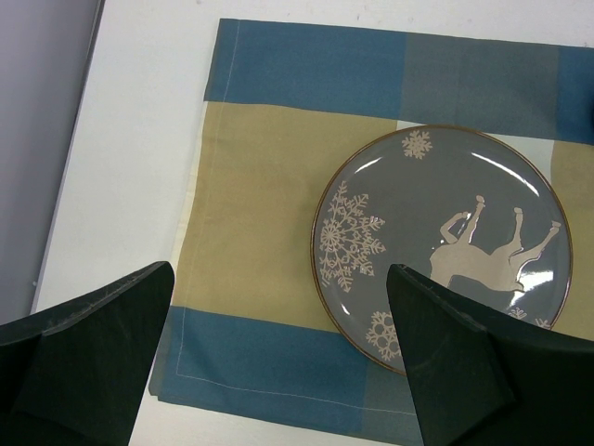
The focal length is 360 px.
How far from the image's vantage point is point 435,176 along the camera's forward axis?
316 millimetres

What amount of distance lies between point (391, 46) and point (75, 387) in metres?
0.360

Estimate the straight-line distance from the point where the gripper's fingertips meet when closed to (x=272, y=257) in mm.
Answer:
176

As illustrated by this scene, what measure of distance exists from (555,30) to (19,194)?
0.534 meters

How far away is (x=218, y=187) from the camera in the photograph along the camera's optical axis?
0.336 metres

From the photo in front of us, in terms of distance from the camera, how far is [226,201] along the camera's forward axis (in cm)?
33.4

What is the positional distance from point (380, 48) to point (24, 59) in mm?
336

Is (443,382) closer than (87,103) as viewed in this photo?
Yes

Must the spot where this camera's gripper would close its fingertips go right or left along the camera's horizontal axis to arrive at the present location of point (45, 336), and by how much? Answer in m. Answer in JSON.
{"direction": "left", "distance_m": 0.046}

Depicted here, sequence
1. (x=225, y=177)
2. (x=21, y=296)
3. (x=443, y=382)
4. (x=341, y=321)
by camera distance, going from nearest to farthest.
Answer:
(x=443, y=382)
(x=341, y=321)
(x=225, y=177)
(x=21, y=296)

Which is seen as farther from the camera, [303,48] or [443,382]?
[303,48]

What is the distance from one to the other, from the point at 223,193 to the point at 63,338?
10.31 inches

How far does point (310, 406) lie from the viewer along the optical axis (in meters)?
0.308

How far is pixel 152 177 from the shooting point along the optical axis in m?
0.345

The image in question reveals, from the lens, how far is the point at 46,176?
1.234 feet

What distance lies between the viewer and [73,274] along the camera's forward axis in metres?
0.341

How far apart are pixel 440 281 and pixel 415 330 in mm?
212

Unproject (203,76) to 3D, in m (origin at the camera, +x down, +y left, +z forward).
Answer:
(-0.149, 0.088, 0.354)

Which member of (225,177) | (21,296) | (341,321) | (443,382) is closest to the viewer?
(443,382)

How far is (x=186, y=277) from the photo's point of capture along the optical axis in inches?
12.91

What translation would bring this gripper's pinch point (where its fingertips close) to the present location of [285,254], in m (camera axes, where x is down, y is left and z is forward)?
(0.005, 0.002, 0.174)

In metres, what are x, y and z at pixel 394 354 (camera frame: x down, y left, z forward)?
(0.103, -0.083, 0.296)

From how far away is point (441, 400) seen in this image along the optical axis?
0.313ft

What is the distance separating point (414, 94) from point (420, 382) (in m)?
0.287

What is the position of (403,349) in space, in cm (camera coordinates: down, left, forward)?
(4.3, -3.9, 12.8)

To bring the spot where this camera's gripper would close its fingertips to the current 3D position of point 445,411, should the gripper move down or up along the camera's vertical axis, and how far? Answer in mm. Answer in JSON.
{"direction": "down", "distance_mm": 30}
